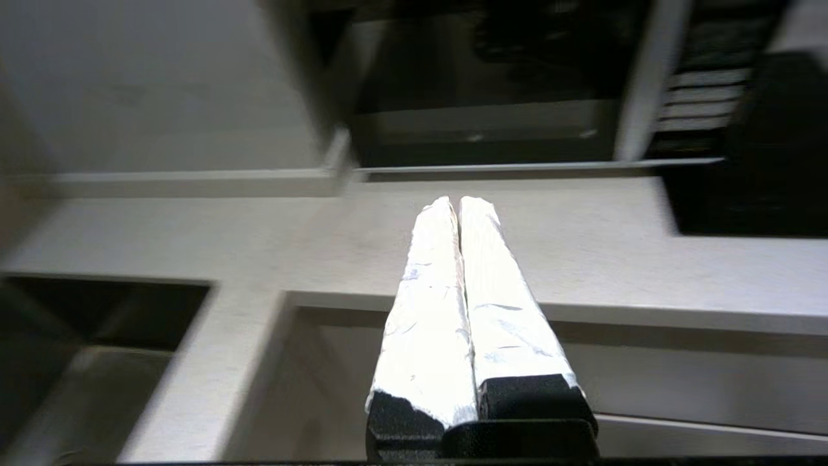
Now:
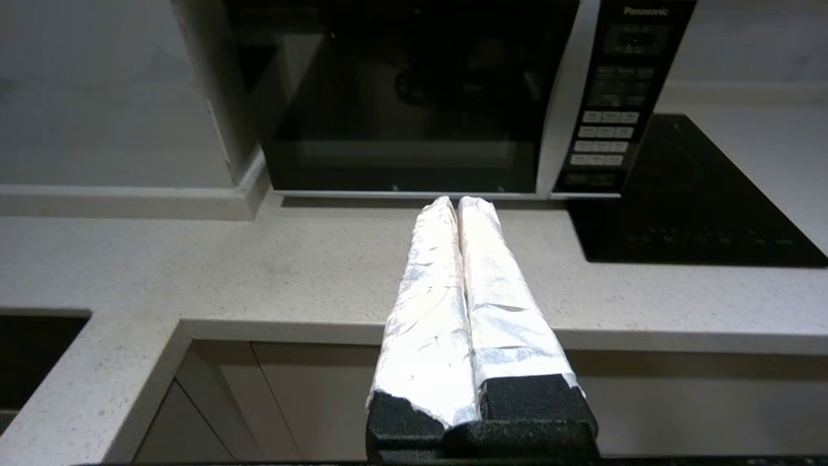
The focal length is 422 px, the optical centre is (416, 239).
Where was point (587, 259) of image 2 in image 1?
[679, 232]
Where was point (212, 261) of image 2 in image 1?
[308, 236]
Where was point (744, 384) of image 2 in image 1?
out of view
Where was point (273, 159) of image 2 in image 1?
[356, 140]
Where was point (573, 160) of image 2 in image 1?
[664, 126]
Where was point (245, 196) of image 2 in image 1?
[332, 174]
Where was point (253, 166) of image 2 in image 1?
[338, 145]
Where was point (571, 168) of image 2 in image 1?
[662, 134]
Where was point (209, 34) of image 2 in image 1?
[292, 29]
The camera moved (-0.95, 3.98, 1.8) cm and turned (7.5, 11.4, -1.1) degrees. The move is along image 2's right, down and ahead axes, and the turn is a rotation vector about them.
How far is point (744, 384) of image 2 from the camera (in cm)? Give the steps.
In image 1: out of view, so can't triangulate
Depth by eye: about 53.3 cm
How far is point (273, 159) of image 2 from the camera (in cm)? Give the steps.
In image 1: (356, 140)
Lens distortion: small
Corrected for the turn = (356, 140) rotated by (-7.5, -11.4, 1.1) degrees = (270, 192)
Shift in y = 192 - 159 = 33 px
Pixels from centre = 192 - 239 = -47 px
Depth = (focal length * move down - pixels from centre * move ahead) / shift = (422 * 3.98 - (-47) * 1.8) / 33 = (1679.56 - (-84.6)) / 33 = 1764.16 / 33 = 53.5 cm
